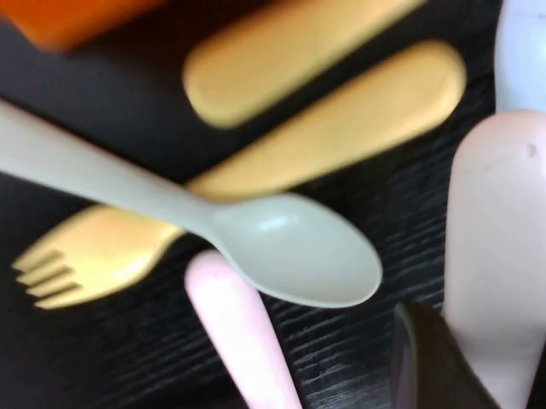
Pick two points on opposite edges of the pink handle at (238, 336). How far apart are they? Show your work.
Actual size ≈ 2.1 cm
Edges: (216, 348), (270, 321)
Size in pixels = √((270 − 216)² + (348 − 321)²) = 60 px
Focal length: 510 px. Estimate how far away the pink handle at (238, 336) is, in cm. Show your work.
Distance from the camera = focal length × actual size / size in pixels = 510 × 2.1 / 60 = 17.9 cm
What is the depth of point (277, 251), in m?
0.17
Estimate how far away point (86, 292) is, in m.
0.19
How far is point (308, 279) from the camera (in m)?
0.18
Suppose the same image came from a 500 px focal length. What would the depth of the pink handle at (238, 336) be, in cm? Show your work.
Distance from the camera = focal length × actual size / size in pixels = 500 × 2.1 / 60 = 17.5 cm
